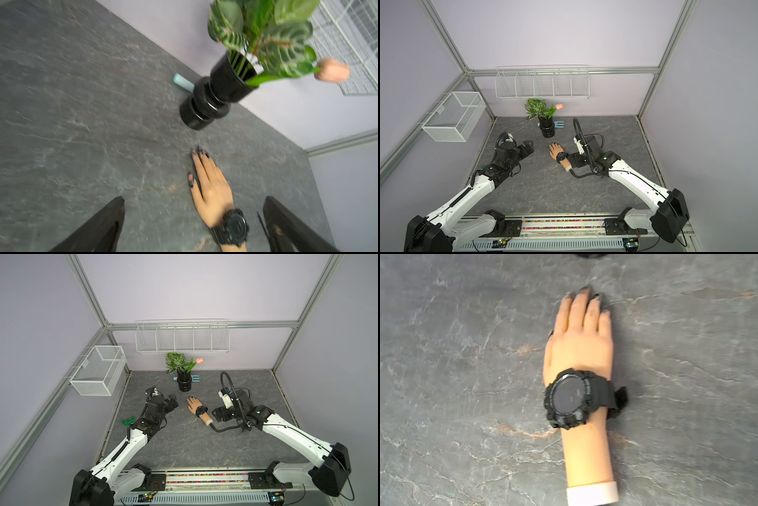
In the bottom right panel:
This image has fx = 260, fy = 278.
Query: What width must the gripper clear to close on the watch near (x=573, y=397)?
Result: 6.8 centimeters.
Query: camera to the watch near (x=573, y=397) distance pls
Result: 24.0 centimeters.
